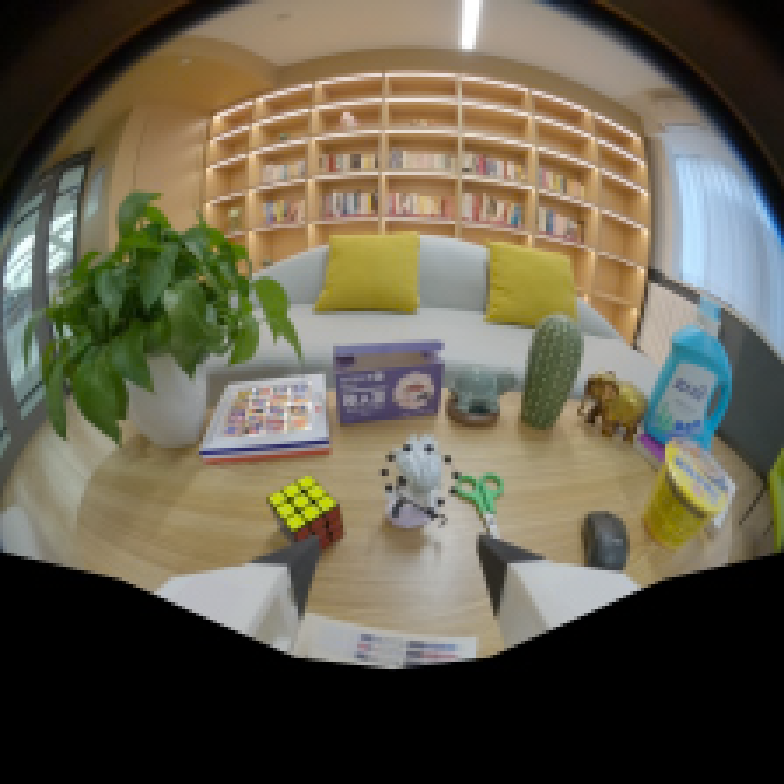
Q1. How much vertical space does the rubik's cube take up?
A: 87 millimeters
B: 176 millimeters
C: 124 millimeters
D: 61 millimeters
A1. D: 61 millimeters

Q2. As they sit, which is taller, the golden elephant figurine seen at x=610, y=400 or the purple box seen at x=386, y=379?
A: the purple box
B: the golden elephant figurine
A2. A: the purple box

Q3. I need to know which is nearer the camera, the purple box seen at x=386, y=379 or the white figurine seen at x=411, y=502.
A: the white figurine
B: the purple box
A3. A: the white figurine

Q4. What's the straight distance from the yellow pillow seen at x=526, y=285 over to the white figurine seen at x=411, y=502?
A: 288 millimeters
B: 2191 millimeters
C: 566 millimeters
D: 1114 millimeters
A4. D: 1114 millimeters

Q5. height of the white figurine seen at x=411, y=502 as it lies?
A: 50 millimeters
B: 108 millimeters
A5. B: 108 millimeters

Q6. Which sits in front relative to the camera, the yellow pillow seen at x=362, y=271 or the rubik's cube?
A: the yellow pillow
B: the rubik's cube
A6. B: the rubik's cube

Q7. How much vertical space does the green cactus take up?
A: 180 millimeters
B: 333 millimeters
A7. A: 180 millimeters

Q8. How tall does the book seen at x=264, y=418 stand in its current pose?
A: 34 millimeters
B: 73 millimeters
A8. A: 34 millimeters

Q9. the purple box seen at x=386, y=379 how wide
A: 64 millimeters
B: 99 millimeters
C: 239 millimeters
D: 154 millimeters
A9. D: 154 millimeters

